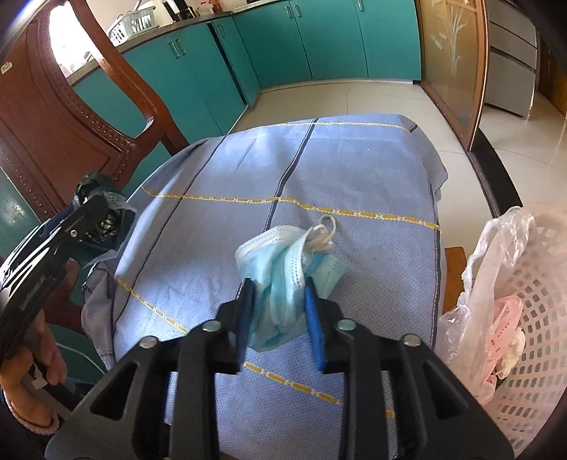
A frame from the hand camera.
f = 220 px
1. Compute the depth of the crumpled light blue face mask in camera coordinates. I need it in metres. Roughly is fine.
0.12
2. Which one is closer to the lens, pixel column 326, row 207 or pixel column 436, row 332, in this image?
pixel column 436, row 332
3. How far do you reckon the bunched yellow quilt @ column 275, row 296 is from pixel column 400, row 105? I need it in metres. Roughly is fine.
Bunched yellow quilt not visible.
